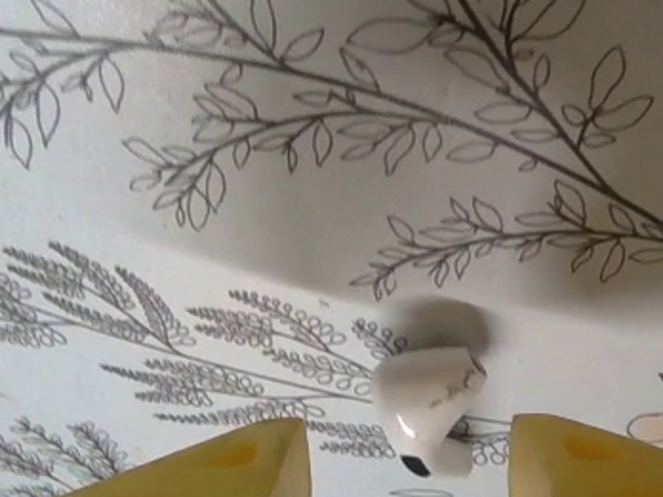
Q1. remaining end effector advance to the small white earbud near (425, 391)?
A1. 0.014 m

